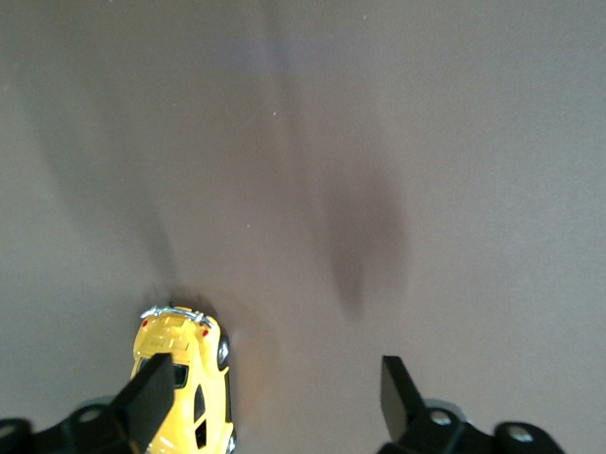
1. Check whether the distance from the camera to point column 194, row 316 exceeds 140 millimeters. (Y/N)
Y.
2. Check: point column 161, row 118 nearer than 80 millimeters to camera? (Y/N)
N.
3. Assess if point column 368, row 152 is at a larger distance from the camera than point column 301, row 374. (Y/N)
N.
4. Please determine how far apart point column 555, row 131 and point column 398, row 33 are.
The distance is about 67 millimeters.
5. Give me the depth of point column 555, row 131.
Close to 136 millimeters.
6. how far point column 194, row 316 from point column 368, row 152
Somewhere around 116 millimeters.
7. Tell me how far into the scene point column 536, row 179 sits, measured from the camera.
Somewhere near 143 millimeters.
